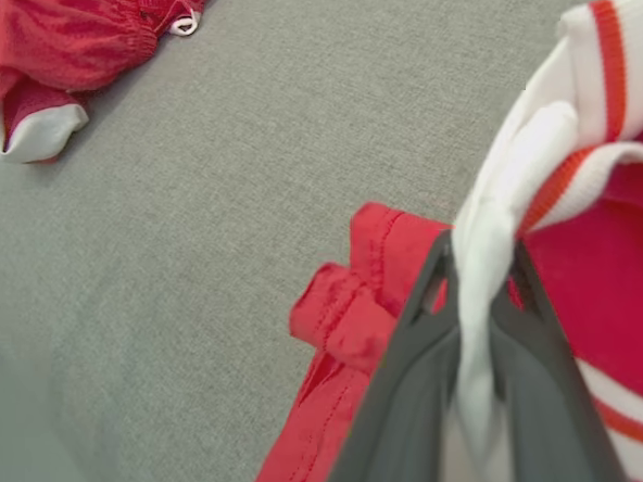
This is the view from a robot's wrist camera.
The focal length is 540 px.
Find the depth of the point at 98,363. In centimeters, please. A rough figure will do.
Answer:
34
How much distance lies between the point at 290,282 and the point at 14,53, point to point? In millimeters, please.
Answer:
263
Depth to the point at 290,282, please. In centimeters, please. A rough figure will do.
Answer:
27
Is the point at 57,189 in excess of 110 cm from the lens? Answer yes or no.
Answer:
No.
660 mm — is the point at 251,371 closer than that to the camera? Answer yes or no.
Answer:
Yes.
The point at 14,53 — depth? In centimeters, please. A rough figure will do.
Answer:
39
